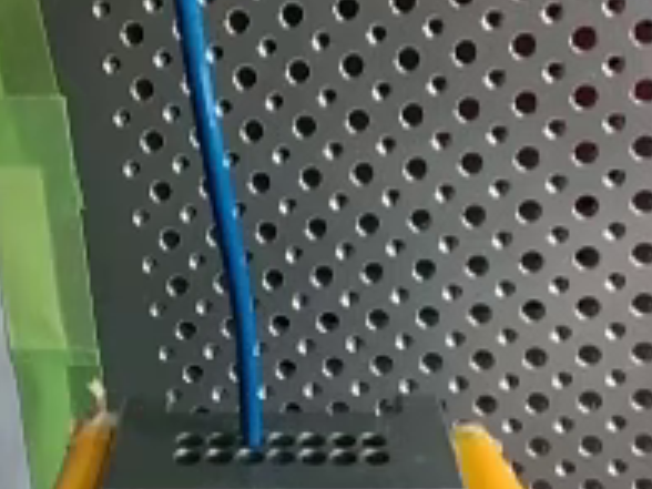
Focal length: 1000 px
Measure how far the green tape at pixel [1, 138] and the silver perforated metal table at pixel [640, 301] are from each other. Round it. Reply in plain English.
=> Best guess: 26 centimetres.
need distance the spot at [138, 244] to the spot at [454, 24]
Round it. Reply in plain English.
=> Looks like 15 centimetres.
How far do you reckon the spot at [467, 184] is from the spot at [613, 84]? Round it. Reply in plain English.
=> They're about 6 centimetres apart.
